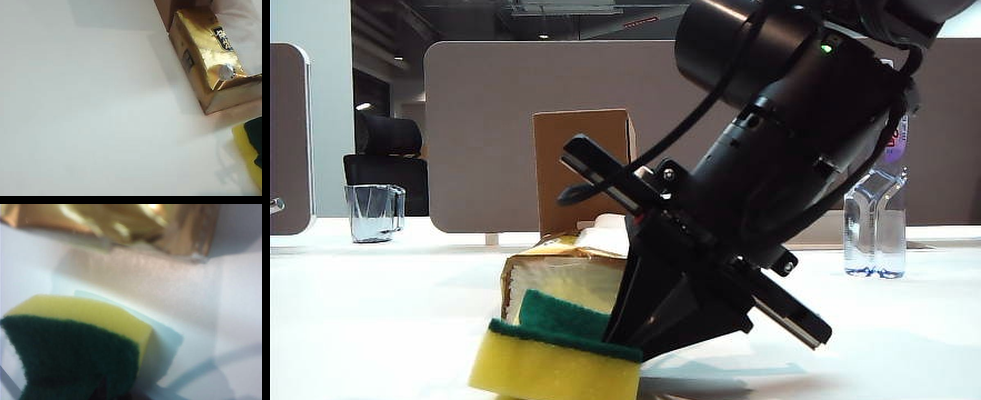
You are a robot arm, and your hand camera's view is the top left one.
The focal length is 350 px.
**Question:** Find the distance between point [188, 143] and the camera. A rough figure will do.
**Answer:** 0.44 meters

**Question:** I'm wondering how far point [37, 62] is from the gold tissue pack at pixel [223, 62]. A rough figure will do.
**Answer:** 0.24 meters

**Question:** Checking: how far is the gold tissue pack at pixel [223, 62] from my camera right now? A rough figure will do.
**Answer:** 0.42 meters

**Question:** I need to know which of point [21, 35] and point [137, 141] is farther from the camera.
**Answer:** point [21, 35]

